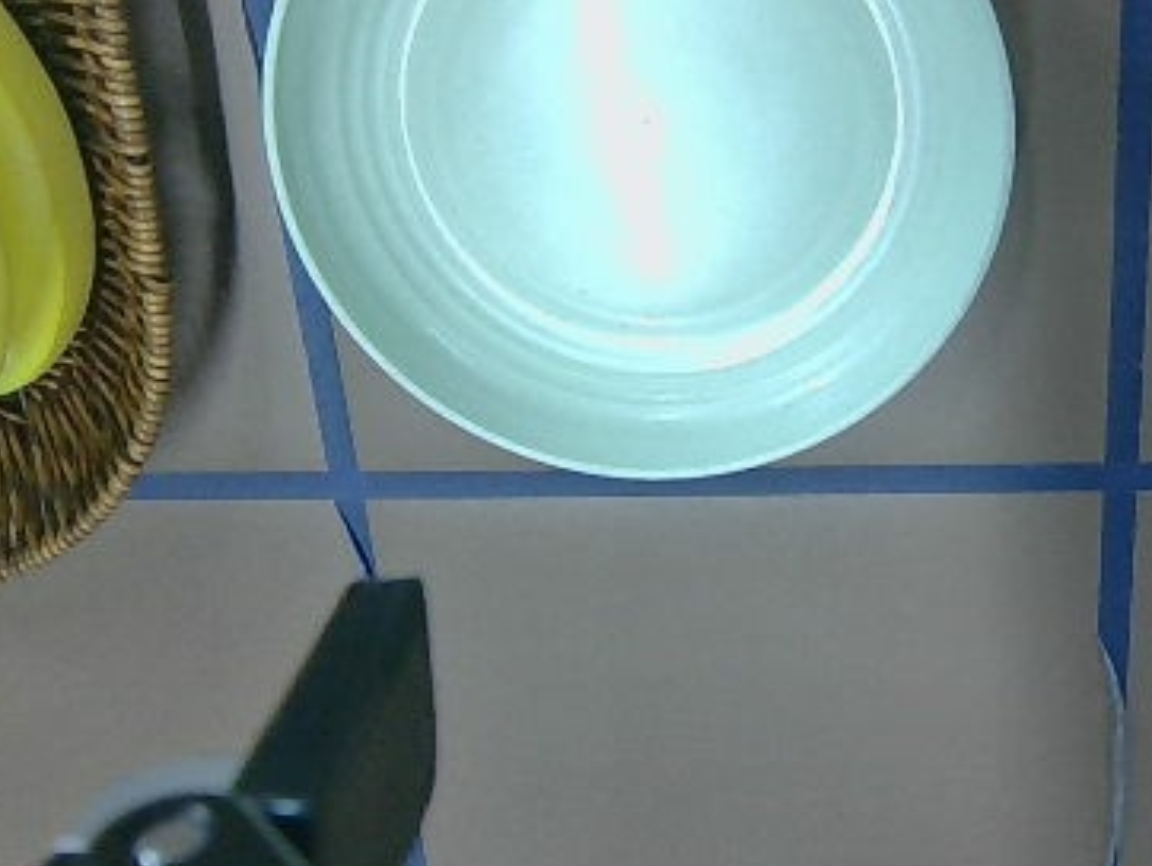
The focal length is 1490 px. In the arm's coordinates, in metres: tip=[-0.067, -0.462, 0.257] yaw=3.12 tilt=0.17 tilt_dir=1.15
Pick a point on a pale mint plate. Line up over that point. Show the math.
Pale mint plate: at (638, 78)
Going straight down, the gripper lands at: (889, 65)
Error right in the image ≈ -0.068 m
Error up in the image ≈ -0.004 m
Image right, in the arm's axes = (cos(yaw), sin(yaw)) = (cos(3.12), sin(3.12)) = (-1.000, 0.022)
Image up, in the arm's axes = (-sin(yaw), cos(yaw)) = (-0.022, -1.000)
Move = error right * image right + error up * image up = -0.068 * (-1.000, 0.022) + (-0.004) * (-0.022, -1.000) = (0.068, 0.003) m
Target = tip + move = (-0.067, -0.462) + (0.068, 0.003) = (0.001, -0.459) m
Length of the move = sqrt(0.068^2 + 0.003^2) = 0.068 m
Already lined up (within 0.02 m)? 0.068 >= 0.02, so no
